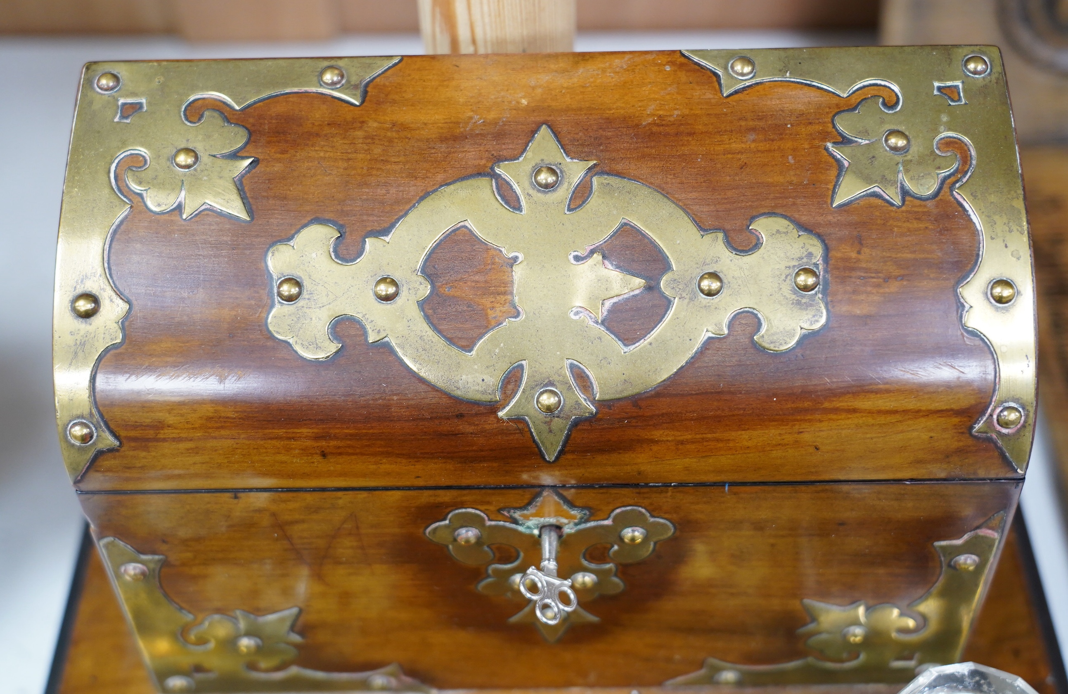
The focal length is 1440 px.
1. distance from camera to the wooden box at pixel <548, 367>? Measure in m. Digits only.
0.34
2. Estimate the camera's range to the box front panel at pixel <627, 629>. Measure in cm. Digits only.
38
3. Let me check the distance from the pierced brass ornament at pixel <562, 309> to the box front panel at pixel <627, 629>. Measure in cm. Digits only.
9
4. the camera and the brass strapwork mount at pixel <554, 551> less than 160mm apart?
No
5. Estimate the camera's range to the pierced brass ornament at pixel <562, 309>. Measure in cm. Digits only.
34
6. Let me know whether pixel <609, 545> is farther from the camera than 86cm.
No
